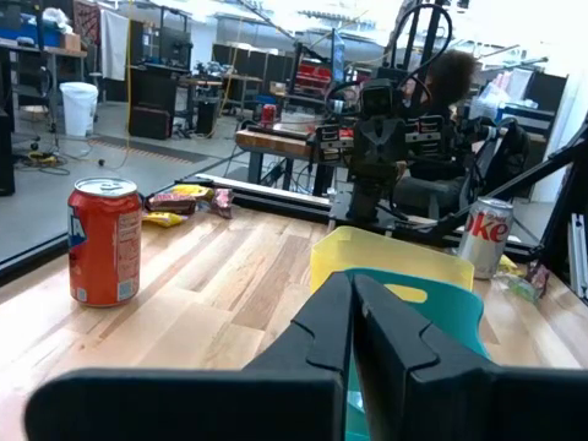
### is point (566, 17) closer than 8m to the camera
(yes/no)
yes

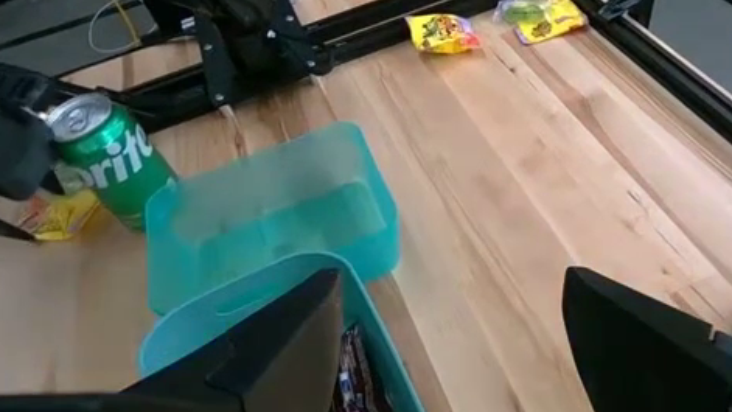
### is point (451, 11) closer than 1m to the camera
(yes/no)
yes

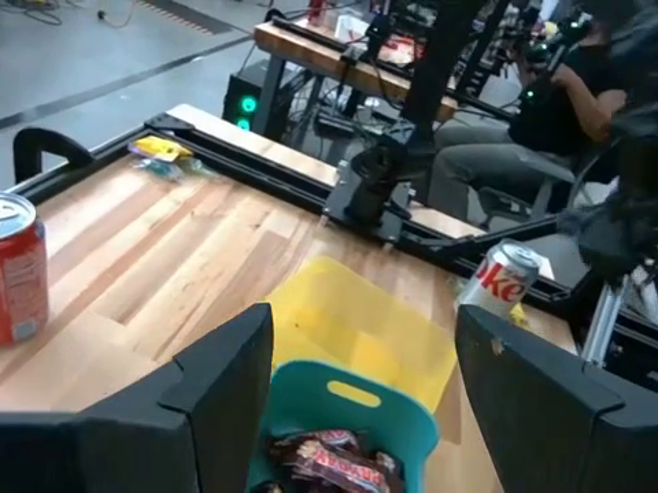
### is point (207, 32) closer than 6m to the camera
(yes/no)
yes

